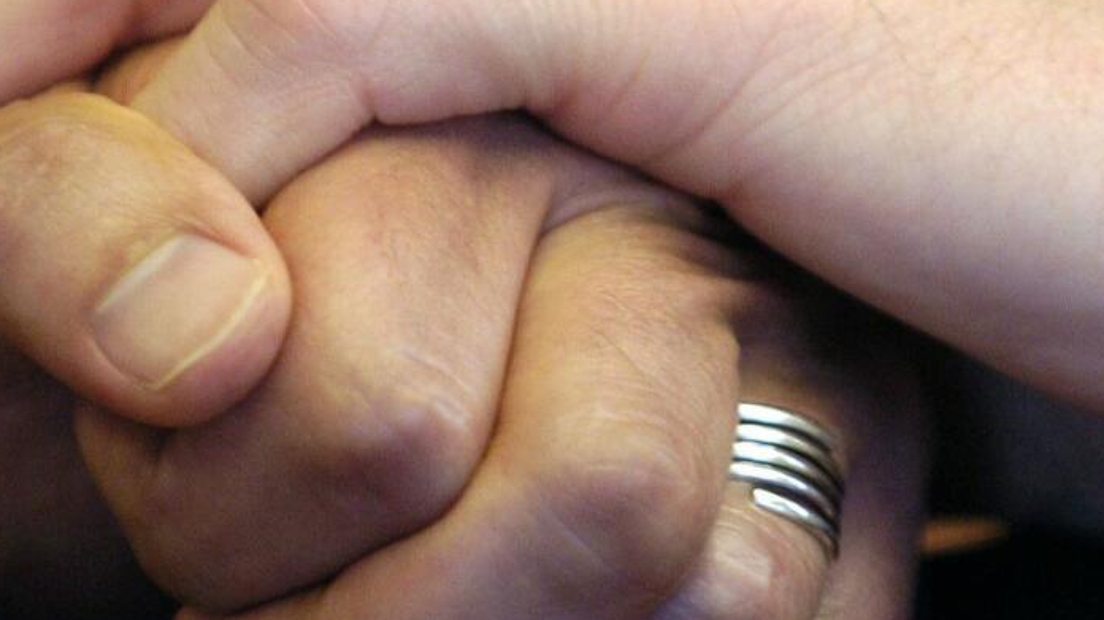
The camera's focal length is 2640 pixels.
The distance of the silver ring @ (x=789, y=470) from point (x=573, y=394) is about 29 millimetres.
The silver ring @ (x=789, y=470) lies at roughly 247 millimetres from the camera.
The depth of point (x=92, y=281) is 225 millimetres.
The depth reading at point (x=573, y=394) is 229 millimetres.
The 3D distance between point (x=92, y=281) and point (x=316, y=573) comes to 32 millimetres.
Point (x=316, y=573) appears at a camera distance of 231 millimetres.
